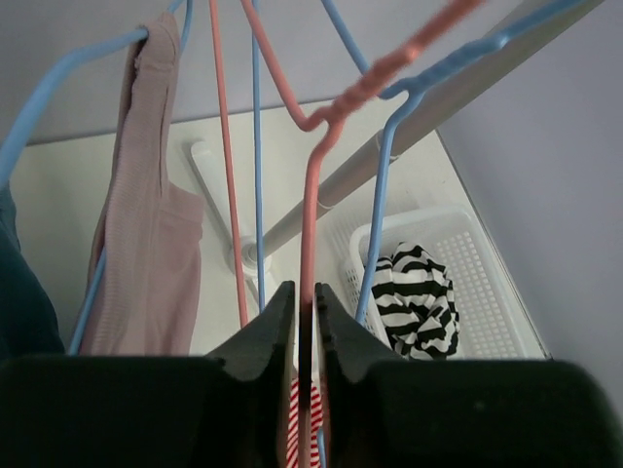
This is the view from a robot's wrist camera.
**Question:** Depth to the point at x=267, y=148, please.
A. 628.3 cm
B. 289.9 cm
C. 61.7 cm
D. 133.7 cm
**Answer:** C. 61.7 cm

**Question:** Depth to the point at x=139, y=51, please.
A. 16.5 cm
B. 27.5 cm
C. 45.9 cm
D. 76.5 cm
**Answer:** A. 16.5 cm

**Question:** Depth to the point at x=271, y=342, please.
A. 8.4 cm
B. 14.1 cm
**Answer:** A. 8.4 cm

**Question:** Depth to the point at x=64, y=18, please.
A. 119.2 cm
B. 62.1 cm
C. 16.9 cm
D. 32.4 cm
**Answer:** D. 32.4 cm

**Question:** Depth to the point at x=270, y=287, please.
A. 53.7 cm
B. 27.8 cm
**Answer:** A. 53.7 cm

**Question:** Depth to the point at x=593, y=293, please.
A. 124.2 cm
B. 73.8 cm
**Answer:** B. 73.8 cm

